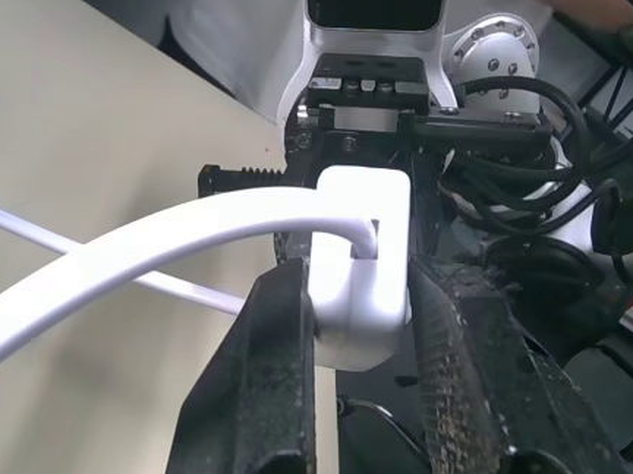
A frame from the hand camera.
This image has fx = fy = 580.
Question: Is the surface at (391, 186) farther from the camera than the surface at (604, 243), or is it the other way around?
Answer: the surface at (604, 243)

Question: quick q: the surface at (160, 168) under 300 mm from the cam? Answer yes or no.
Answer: no

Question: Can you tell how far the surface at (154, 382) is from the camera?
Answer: about 244 mm

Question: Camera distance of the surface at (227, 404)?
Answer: about 64 mm

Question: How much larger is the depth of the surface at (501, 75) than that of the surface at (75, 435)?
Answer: about 63 mm

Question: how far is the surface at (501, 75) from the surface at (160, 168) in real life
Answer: about 219 mm

